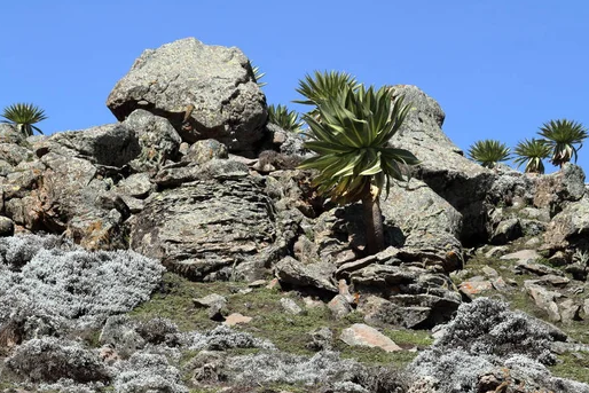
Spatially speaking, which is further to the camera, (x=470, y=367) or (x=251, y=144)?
(x=251, y=144)

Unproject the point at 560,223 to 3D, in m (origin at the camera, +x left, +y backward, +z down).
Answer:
(-7.93, -30.80, 0.82)

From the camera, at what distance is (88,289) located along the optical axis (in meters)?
25.2

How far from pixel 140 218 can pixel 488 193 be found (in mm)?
11371

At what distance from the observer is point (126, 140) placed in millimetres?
33525

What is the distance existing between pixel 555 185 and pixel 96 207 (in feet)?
49.2

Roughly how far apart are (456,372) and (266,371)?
11.4ft

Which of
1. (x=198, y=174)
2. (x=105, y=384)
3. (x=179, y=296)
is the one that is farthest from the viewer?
(x=198, y=174)

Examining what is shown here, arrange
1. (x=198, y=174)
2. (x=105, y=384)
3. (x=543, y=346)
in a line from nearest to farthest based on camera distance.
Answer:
(x=105, y=384)
(x=543, y=346)
(x=198, y=174)

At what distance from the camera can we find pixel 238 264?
2797 cm

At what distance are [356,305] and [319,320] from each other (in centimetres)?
157

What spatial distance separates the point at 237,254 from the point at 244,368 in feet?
29.4

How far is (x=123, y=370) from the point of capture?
62.1 feet

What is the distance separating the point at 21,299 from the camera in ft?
78.9

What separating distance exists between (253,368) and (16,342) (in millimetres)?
5086

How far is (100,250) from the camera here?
27.7 meters

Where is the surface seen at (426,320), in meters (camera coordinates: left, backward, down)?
(-3.20, -25.03, 2.99)

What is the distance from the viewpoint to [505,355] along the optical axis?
20.9 m

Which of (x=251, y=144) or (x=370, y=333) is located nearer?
(x=370, y=333)

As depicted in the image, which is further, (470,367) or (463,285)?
(463,285)

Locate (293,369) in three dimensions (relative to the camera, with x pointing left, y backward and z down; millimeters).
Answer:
(11, -19552, 3258)

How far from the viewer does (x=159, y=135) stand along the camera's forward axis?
33915 mm

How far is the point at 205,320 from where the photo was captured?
78.3ft
